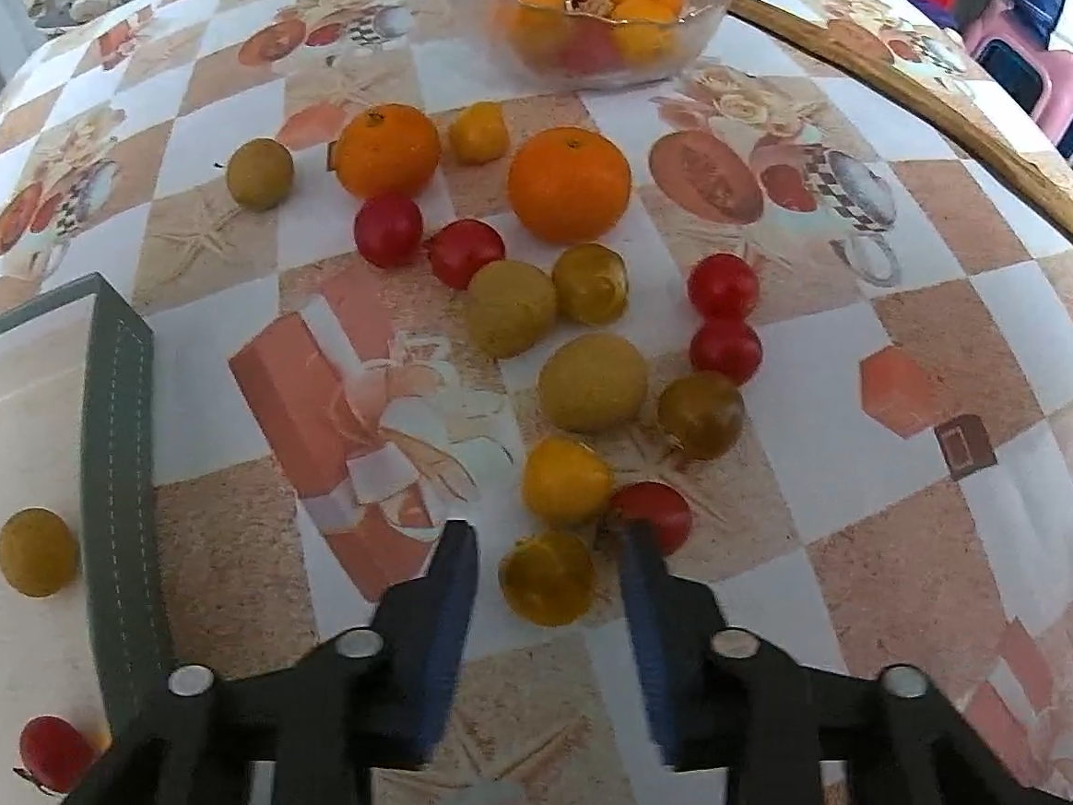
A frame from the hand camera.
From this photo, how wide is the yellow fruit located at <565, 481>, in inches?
0.8 inches
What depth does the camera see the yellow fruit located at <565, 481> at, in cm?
12.9 centimeters
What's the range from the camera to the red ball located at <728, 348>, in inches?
5.8 inches
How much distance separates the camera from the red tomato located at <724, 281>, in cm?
15.5 centimeters
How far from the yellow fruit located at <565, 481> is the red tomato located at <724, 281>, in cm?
7.4 centimeters
